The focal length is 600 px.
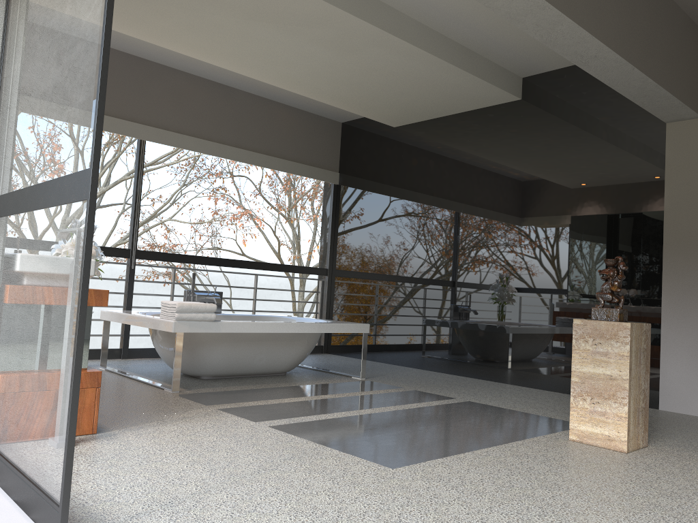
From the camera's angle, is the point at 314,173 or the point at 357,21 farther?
the point at 314,173

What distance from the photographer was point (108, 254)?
583 centimetres

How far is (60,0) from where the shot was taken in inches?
152

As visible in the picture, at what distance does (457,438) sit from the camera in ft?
10.9

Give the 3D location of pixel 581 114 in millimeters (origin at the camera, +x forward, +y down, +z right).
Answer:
(5479, -1277, 2110)

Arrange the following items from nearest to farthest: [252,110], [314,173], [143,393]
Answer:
[143,393] → [252,110] → [314,173]

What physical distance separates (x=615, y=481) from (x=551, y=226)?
3.25 metres

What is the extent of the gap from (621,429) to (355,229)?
466cm

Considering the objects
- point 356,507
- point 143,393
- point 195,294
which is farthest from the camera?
point 195,294

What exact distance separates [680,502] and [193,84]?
5.73m

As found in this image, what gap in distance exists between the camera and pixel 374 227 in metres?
7.28

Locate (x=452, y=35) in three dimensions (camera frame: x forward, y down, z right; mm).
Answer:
(5122, -1863, 875)

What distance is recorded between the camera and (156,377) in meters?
4.88

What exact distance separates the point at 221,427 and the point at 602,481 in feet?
6.27

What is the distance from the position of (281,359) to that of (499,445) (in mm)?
2449

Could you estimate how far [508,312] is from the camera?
5850mm

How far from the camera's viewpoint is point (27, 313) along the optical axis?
7.99ft

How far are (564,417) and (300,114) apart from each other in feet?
15.7

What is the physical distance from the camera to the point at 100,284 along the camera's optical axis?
7.04 metres

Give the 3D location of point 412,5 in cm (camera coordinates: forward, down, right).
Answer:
(464, -192, 49)

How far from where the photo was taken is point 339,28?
15.1ft

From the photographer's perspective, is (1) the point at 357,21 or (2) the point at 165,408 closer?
(2) the point at 165,408

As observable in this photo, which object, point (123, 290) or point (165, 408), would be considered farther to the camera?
point (123, 290)
